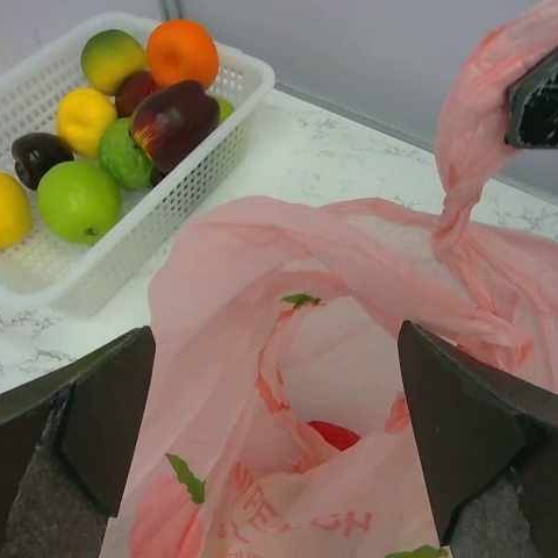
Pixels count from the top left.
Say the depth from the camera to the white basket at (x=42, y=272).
471mm
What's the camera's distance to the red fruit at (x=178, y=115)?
408mm
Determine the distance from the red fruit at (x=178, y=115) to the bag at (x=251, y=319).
267mm
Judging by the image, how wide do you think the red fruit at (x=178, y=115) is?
77mm
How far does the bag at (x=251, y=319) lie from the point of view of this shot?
213mm
